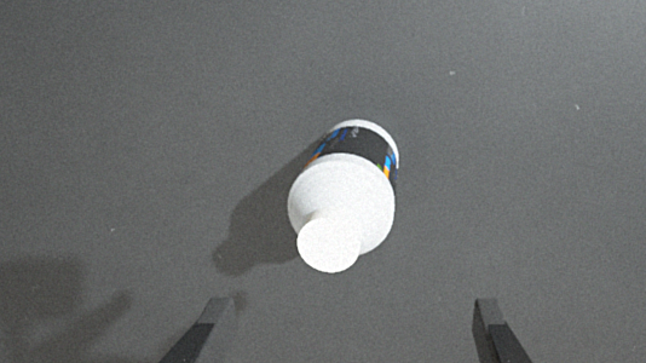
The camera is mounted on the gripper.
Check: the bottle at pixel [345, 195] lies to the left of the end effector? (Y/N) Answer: Y
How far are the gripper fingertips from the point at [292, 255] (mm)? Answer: Around 236 mm
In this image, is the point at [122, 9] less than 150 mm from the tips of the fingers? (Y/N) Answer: N
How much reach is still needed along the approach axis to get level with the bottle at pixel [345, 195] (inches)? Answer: Around 3.7 in
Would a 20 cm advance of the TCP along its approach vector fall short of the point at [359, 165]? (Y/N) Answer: N
